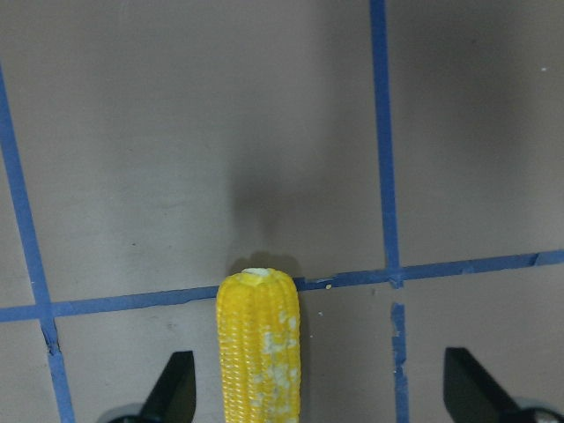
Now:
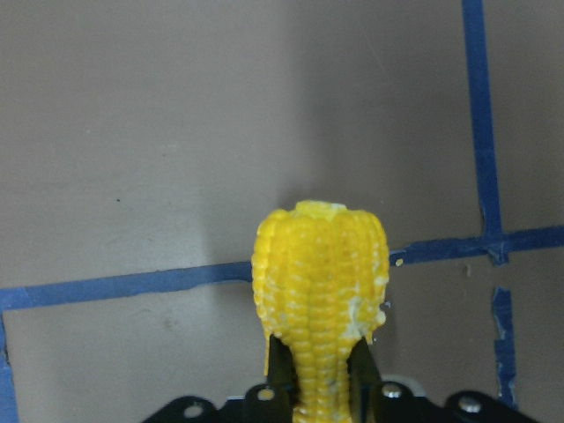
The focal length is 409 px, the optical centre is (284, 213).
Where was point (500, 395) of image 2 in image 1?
[395, 372]
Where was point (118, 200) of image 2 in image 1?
[133, 244]
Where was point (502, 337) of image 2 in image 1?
[397, 335]
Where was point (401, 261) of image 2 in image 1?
[329, 286]
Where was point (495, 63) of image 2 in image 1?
[400, 152]
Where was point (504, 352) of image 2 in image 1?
[398, 344]
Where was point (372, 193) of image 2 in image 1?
[311, 240]
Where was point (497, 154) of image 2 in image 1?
[398, 215]
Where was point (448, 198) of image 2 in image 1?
[363, 244]
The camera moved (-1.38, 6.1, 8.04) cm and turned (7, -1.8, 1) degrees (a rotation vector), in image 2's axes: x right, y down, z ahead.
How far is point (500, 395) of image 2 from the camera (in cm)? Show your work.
Match in image 1: (395, 372)
Lens distortion: small
With the camera's turn undone = (395, 372) rotated by (-7, 1.8, -1) degrees = (419, 432)
Disparity in x = 419 − 500 = -81 px
Pixels from centre = 419 − 284 = 135 px
Depth = (focal length × move right − pixels from centre × move ahead) ÷ disparity = (409 × (-1.38) − 135 × 8.04) ÷ (-81) = (-564.42 − 1085.4) ÷ (-81) = -1649.82 ÷ (-81) = 20.4 cm
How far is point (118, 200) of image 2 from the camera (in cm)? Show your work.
Match in image 1: (133, 244)
Lens distortion: small
With the camera's turn undone = (133, 244) rotated by (-7, 1.8, -1) degrees = (146, 297)
Disparity in y = 297 − 200 = 97 px
Pixels from centre = 297 − 213 = 84 px
Depth = (focal length × move down − pixels from centre × move ahead) ÷ disparity = (409 × 6.1 − 84 × 8.04) ÷ 97 = (2494.9 − 675.36) ÷ 97 = 1819.54 ÷ 97 = 18.8 cm
